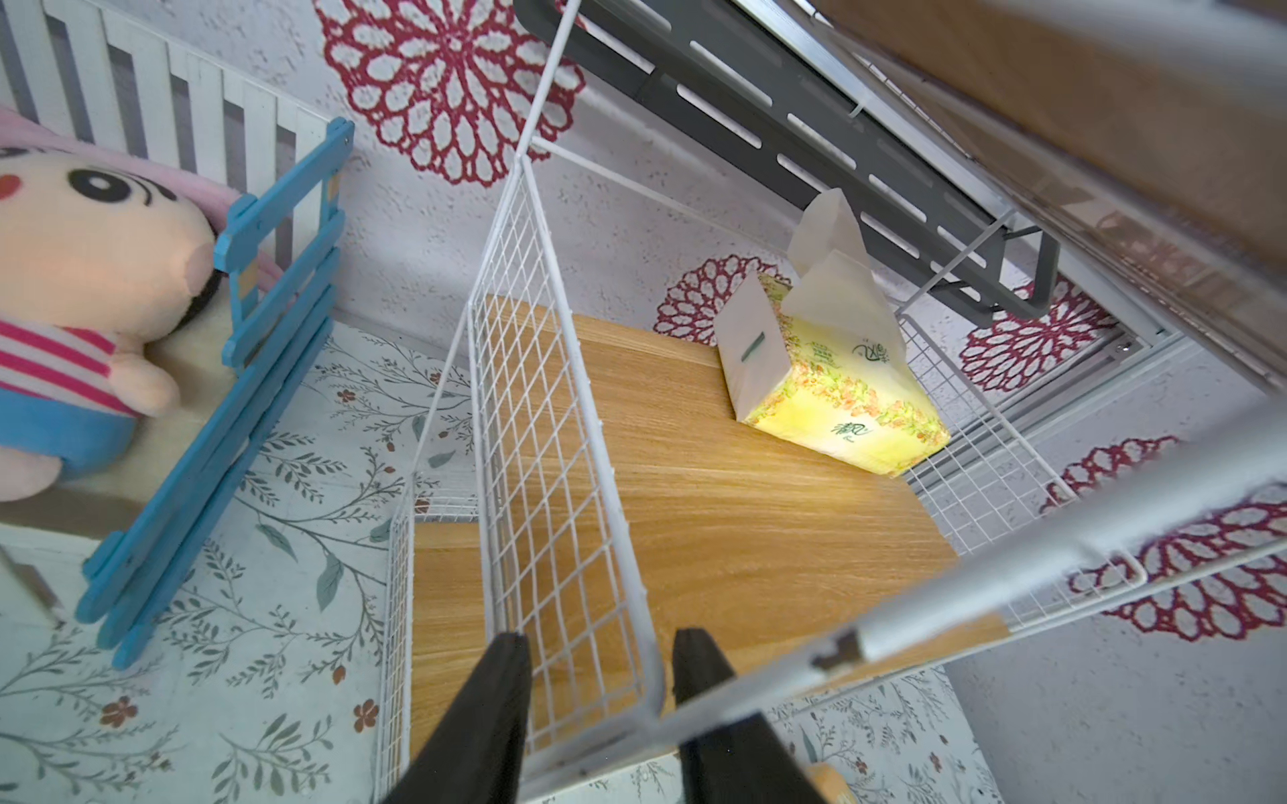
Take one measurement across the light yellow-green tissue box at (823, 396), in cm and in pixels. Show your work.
Real span: about 6.6 cm
Endpoints: (799, 444), (855, 335)
Apparent span = sqrt((855 - 799)^2 + (444 - 335)^2) = 123 px
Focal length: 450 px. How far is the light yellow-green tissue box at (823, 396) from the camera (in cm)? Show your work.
Depth = focal length * real span / apparent span = 450 * 6.6 / 123 = 24.1 cm
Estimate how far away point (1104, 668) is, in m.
0.531
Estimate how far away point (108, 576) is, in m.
0.210
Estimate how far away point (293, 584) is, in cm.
32.4
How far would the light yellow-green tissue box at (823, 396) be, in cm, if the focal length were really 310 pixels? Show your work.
Depth = focal length * real span / apparent span = 310 * 6.6 / 123 = 16.6 cm
